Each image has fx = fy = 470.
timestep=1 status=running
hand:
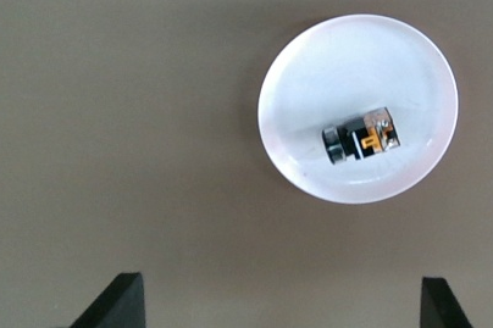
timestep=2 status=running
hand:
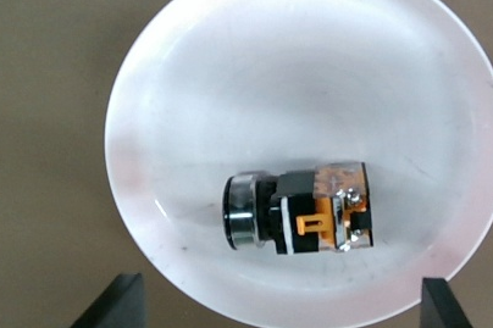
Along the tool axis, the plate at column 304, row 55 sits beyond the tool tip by 2.6 inches.
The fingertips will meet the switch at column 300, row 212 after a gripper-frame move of 0.2 inches right, 0.5 inches up and 1.7 inches forward.
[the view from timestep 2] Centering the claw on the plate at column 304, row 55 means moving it 0.2 inches right and 3.2 inches up.
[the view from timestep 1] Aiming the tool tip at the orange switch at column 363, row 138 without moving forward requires 2.1 inches right and 0.4 inches up.
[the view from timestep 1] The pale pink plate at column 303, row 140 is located 11.7 inches from the end effector's fingertips.
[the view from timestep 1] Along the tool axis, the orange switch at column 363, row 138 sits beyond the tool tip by 10.4 inches.
